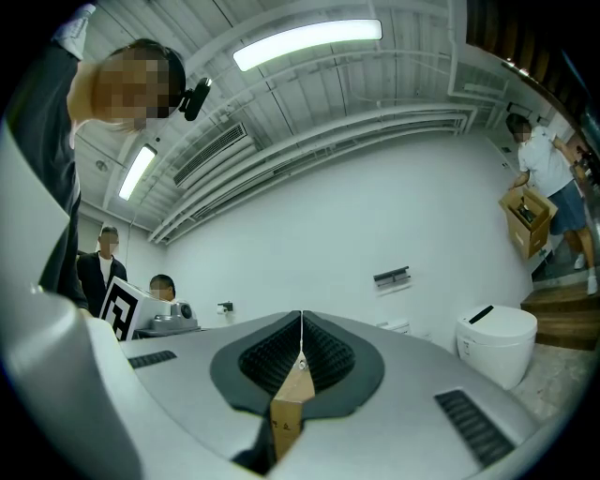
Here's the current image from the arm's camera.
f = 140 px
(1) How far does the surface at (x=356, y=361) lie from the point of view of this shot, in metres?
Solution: 0.05 meters
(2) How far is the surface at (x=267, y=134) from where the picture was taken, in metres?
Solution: 1.49 meters
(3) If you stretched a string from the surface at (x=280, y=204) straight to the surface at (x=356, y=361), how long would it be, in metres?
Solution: 1.77 meters
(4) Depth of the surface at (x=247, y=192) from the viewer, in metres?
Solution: 1.91 meters
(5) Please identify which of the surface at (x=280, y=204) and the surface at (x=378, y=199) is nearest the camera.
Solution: the surface at (x=378, y=199)
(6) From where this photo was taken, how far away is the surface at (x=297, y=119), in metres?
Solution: 1.38 meters
